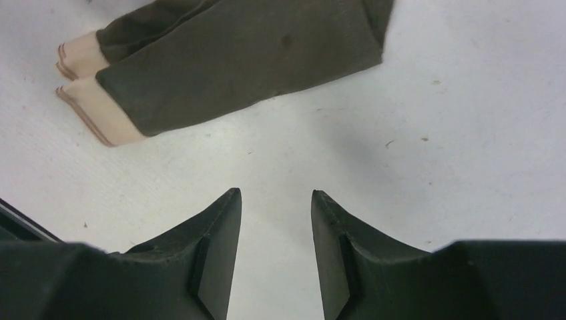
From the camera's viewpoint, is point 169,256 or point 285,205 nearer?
point 169,256

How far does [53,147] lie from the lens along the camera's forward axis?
262 millimetres

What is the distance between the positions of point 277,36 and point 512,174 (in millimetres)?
226

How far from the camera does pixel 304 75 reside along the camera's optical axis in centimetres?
20.9

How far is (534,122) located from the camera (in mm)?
226

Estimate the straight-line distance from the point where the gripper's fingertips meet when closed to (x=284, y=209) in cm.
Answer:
12.6

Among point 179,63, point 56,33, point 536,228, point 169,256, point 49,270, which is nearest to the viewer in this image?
point 49,270

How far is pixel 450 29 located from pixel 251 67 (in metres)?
0.144

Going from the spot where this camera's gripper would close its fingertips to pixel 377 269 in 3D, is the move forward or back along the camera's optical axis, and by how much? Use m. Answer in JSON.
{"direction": "back", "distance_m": 0.099}

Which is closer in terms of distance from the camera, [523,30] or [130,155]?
[523,30]

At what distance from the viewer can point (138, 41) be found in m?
0.202

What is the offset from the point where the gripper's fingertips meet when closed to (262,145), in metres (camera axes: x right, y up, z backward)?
(-0.013, 0.031, -0.099)

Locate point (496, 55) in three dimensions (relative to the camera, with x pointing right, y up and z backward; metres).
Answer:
(0.157, 0.076, -0.209)

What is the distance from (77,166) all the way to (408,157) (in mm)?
299

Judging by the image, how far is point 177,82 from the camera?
0.207 m

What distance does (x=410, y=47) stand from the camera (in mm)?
211

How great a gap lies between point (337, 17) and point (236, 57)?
0.240 feet

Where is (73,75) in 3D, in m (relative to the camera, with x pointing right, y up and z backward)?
(-0.144, 0.058, -0.198)

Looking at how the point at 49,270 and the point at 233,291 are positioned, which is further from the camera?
the point at 233,291

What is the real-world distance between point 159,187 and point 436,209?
257mm

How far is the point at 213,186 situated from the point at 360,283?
8.67 inches

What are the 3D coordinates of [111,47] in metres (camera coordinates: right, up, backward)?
(-0.115, 0.076, -0.195)

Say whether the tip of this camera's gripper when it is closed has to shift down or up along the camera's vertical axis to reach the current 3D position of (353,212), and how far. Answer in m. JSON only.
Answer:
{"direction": "down", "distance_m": 0.031}

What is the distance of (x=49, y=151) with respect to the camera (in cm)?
26.4

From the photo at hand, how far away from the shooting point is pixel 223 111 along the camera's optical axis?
0.224m

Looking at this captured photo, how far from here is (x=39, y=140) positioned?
0.260m

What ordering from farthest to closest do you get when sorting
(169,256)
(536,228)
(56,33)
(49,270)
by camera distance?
(536,228)
(56,33)
(169,256)
(49,270)
